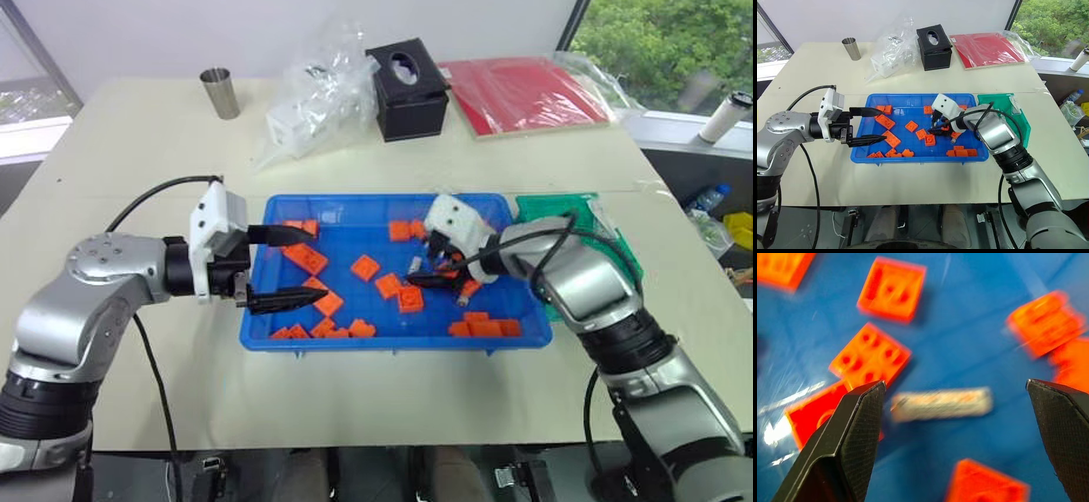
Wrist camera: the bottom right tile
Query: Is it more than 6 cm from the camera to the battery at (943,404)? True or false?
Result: true
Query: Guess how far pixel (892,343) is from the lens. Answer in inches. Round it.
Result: 5 in
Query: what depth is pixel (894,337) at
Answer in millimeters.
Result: 138 mm
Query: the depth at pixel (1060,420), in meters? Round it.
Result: 0.08 m
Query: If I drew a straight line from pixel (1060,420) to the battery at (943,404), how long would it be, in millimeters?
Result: 57 mm
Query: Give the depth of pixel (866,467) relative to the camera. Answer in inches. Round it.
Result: 3 in
